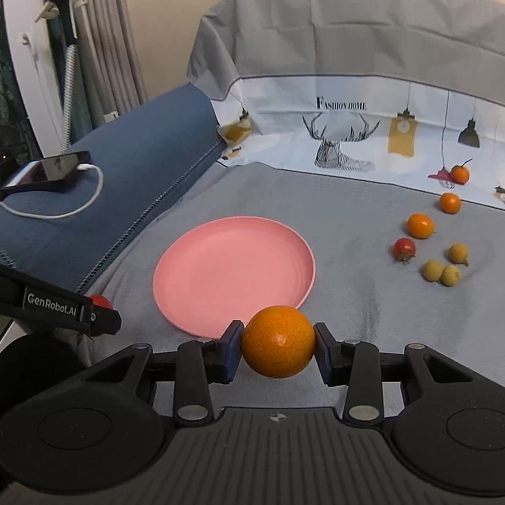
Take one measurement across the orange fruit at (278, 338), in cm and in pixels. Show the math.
Physical span ≈ 3.3 cm
Edge pixels: (278, 305), (278, 378)
Span in pixels = 378 - 305 = 73 px
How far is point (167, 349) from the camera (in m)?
0.29
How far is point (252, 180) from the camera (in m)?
0.53
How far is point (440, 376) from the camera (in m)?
0.07
